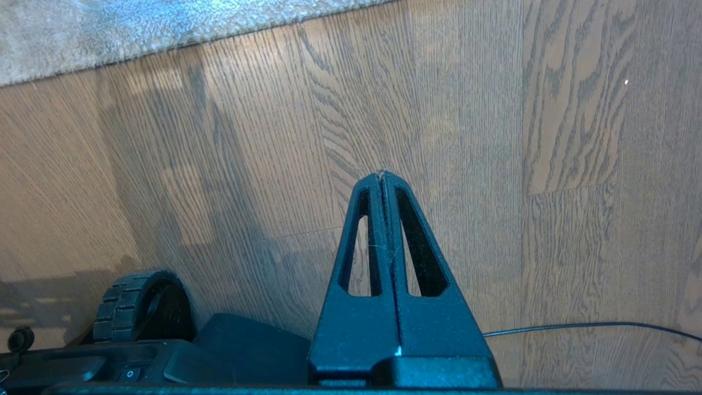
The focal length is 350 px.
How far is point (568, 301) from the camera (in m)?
0.553
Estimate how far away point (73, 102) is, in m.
0.442
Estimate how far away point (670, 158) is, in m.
0.462
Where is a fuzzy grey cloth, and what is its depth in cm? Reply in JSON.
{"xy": [64, 36], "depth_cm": 39.7}
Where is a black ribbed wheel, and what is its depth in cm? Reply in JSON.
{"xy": [145, 306], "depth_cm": 46.2}
